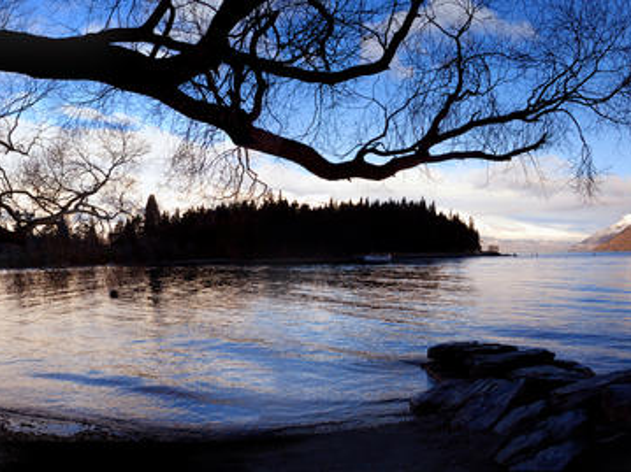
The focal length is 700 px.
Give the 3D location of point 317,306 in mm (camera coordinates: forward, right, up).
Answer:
(37674, 271, -3699)

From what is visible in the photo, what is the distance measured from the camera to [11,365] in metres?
20.8

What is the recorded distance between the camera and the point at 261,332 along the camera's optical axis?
26489 millimetres

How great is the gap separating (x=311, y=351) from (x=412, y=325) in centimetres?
751

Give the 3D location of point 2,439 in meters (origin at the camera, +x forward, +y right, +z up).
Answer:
(11.54, -4.47, -3.01)

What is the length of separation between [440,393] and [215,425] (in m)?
3.88

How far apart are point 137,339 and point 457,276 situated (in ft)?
173

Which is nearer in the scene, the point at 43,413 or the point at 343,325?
the point at 43,413

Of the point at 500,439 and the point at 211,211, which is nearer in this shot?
the point at 500,439

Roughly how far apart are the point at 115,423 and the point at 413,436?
18.6 feet

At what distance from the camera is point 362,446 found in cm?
982

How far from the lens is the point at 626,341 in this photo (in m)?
21.0

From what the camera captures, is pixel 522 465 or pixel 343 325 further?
pixel 343 325

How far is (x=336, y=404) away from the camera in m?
13.9

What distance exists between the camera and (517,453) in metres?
7.72

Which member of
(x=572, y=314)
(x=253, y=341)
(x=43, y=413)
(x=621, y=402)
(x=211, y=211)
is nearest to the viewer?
(x=621, y=402)

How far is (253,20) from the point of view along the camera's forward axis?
7.02 meters

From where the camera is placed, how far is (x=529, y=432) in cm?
824

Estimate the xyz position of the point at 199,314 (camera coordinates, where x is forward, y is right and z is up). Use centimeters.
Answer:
(3436, -510, -367)

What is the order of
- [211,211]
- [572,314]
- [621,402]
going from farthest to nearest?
[572,314] → [211,211] → [621,402]

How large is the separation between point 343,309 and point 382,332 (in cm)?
968

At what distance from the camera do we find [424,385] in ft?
50.3

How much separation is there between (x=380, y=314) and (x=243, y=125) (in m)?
25.4
